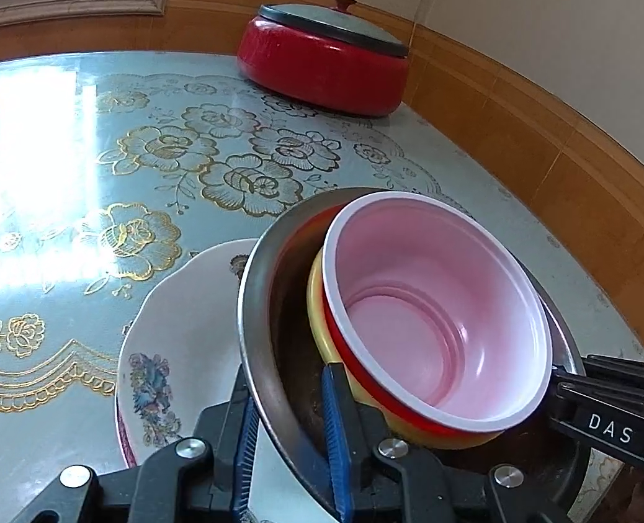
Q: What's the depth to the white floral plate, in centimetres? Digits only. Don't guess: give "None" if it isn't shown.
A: 17.6
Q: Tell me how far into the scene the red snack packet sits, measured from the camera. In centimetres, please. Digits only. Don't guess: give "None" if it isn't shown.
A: None
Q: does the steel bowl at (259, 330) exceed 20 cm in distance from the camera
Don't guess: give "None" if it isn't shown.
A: nope
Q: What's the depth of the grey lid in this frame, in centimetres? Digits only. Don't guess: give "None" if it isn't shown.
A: 53.3
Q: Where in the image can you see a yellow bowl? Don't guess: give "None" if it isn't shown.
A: (316, 312)
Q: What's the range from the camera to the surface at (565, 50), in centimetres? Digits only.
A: 98.3
